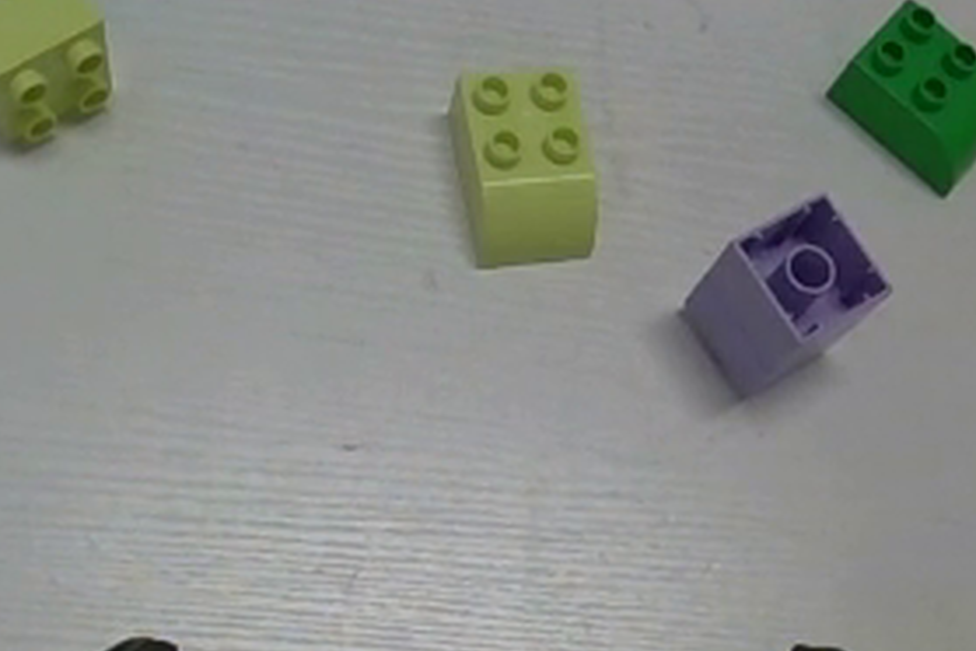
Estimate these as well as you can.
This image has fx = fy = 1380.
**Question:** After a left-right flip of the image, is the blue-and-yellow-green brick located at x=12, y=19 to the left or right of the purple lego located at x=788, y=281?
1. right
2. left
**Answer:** 1

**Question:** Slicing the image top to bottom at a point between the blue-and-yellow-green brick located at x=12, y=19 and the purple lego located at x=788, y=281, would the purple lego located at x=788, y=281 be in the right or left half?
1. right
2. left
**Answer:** 1

